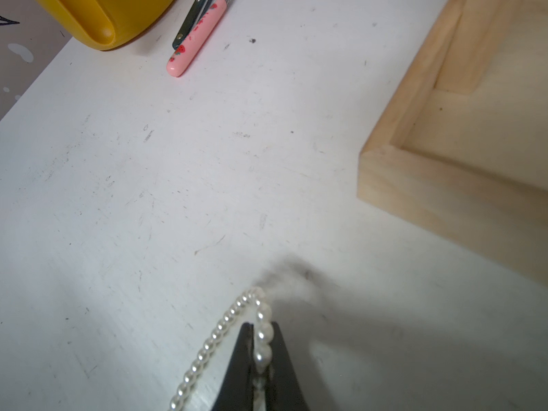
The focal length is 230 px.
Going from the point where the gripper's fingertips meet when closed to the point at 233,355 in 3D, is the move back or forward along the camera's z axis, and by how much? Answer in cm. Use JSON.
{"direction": "back", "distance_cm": 2.0}

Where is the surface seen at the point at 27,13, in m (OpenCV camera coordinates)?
(-0.363, -0.264, 0.313)

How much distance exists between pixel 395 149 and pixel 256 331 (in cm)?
7.9

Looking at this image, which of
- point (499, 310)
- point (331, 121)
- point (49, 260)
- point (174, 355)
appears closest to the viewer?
point (499, 310)

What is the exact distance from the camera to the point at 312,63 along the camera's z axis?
0.155 metres

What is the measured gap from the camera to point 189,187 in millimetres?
148

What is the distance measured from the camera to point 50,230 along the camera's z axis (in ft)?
0.567

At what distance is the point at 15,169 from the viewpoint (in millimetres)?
225

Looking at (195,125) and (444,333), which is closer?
(444,333)

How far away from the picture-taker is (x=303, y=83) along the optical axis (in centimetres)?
15.1

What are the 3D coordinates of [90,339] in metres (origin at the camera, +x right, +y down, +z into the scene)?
(-0.107, 0.073, 0.128)

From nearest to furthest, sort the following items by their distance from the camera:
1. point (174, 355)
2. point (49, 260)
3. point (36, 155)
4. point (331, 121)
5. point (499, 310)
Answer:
point (499, 310) → point (174, 355) → point (331, 121) → point (49, 260) → point (36, 155)

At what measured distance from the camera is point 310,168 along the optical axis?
0.128 metres

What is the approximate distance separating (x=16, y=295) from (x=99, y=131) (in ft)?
0.449

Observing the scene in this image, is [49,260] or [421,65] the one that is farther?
[49,260]

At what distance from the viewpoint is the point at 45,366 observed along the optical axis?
130 mm

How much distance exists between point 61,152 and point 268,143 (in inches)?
8.44

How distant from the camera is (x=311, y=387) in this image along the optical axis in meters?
0.093

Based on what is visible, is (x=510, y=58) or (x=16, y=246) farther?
(x=16, y=246)

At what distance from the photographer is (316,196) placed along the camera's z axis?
121 millimetres

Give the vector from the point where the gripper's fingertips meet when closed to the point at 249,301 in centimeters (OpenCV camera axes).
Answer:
(-0.7, -0.6, 1.5)

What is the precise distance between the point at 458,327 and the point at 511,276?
0.026 meters

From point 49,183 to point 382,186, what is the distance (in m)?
0.269

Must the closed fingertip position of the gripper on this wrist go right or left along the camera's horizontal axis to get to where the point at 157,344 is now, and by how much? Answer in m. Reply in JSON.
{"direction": "left", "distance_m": 0.055}

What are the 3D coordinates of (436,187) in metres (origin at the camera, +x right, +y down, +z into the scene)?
(0.051, -0.005, 0.076)

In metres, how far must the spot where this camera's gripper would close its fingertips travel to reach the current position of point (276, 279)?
0.024

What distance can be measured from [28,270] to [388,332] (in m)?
0.242
